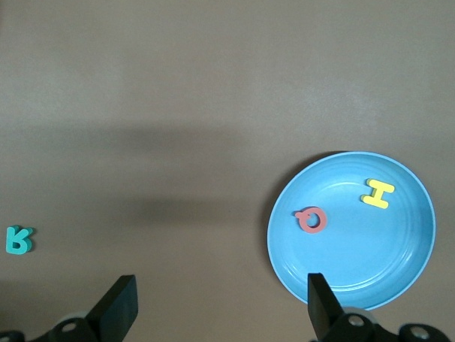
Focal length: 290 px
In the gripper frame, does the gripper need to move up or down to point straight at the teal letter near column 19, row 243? down
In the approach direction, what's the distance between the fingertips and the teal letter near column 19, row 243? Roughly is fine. 193 millimetres
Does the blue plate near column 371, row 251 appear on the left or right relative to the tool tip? right
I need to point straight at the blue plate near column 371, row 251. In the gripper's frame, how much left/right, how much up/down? 173 millimetres right, then 61 millimetres down
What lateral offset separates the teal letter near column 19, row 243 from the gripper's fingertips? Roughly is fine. 266 millimetres left
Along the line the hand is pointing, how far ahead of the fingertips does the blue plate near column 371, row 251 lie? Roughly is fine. 187 millimetres
